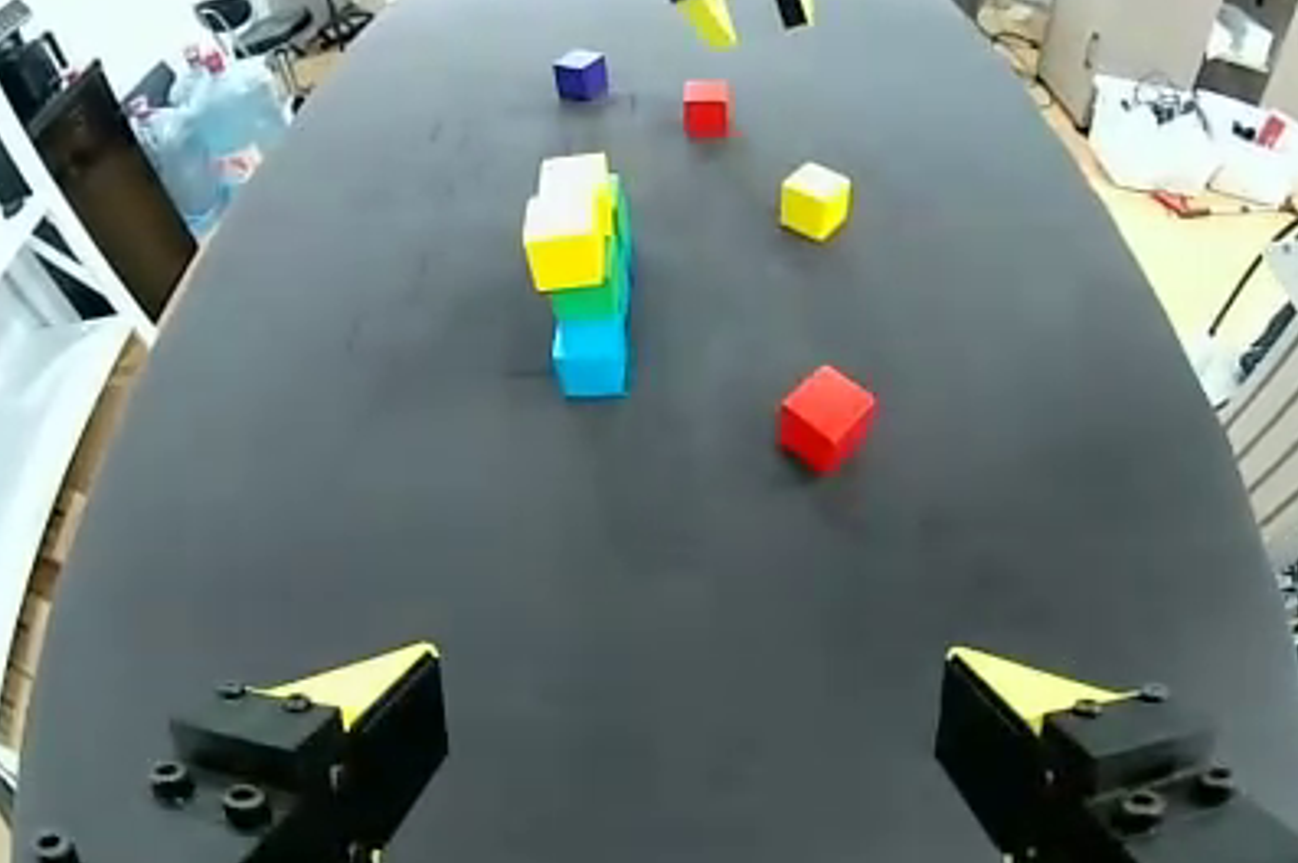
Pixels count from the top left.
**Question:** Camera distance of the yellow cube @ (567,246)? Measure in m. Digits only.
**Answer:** 0.281

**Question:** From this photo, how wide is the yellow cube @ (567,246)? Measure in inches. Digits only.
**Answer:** 1.3

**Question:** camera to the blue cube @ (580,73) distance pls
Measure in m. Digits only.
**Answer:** 0.490

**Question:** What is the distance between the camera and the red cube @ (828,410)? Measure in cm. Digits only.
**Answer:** 29.3

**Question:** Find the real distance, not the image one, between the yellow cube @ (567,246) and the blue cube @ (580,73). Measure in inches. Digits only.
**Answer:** 11.3

